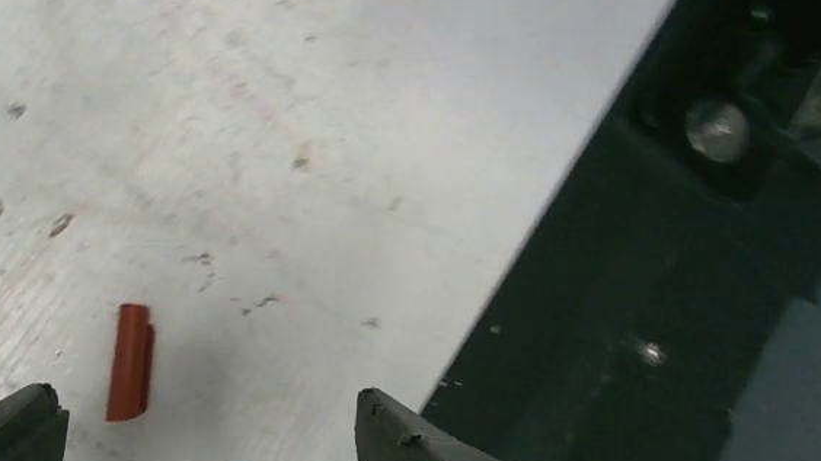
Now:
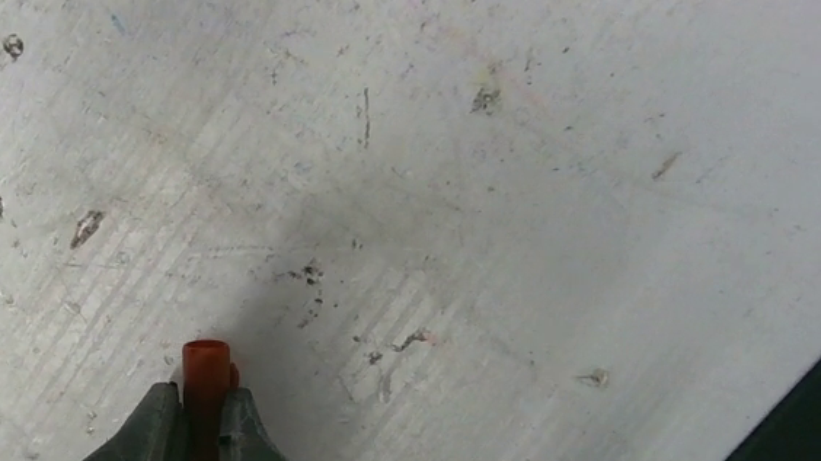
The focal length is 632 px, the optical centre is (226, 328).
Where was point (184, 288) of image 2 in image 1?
[125, 265]
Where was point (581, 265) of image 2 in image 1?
[358, 256]
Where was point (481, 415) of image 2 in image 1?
[310, 347]
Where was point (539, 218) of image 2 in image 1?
[333, 229]
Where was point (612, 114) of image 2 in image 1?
[366, 174]
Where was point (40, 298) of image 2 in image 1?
[24, 270]
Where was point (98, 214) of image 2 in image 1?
[69, 216]
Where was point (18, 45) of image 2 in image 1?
[21, 108]
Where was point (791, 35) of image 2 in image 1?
[444, 142]
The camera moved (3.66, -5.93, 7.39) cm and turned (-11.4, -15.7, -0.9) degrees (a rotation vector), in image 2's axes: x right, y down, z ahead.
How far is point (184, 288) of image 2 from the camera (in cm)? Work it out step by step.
Match in image 1: (125, 265)
Lens distortion: small
Without the rotation = (125, 265) rotated by (11.4, 15.7, 0.9) degrees = (301, 133)
Parallax in y = 133 - 288 = -155 px
Pixels from centre = 133 - 328 = -195 px
Depth = (focal length * move down - pixels from centre * move ahead) / parallax = (632 * (-5.93) - (-195) * 7.39) / (-155) = (-3747.76 - (-1441.05)) / (-155) = -2306.71 / (-155) = 14.9 cm
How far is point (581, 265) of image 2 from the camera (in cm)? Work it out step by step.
Match in image 1: (358, 256)
Lens distortion: small
Without the rotation = (358, 256) rotated by (11.4, 15.7, 0.9) degrees = (570, 112)
Parallax in y = 112 - 265 = -153 px
Pixels from centre = 112 - 328 = -216 px
Depth = (focal length * move down - pixels from centre * move ahead) / parallax = (632 * (-5.93) - (-216) * 7.39) / (-153) = (-3747.76 - (-1596.24)) / (-153) = -2151.52 / (-153) = 14.1 cm
